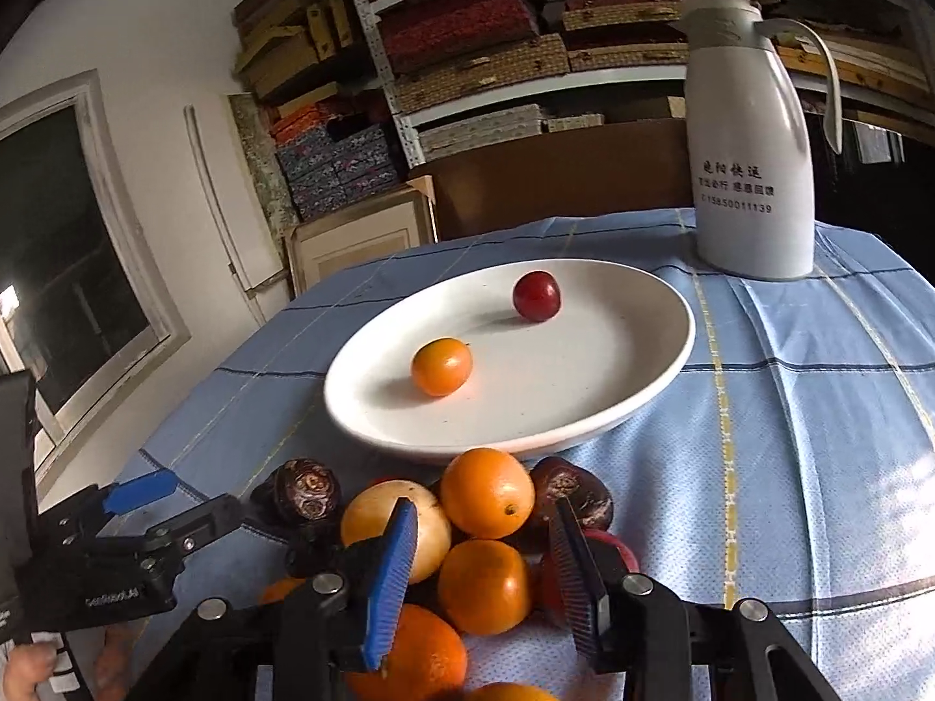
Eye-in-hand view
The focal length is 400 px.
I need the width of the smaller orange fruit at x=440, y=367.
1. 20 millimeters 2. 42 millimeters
2. 42 millimeters
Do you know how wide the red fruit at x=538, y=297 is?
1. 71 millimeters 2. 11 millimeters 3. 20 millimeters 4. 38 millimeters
4. 38 millimeters
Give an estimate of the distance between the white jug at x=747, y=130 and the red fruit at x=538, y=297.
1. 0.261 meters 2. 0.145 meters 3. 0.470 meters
1. 0.261 meters
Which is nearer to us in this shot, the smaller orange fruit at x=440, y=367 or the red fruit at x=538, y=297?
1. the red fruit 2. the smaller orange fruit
2. the smaller orange fruit
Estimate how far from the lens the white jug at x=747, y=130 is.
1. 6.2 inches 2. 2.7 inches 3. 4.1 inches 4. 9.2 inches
4. 9.2 inches
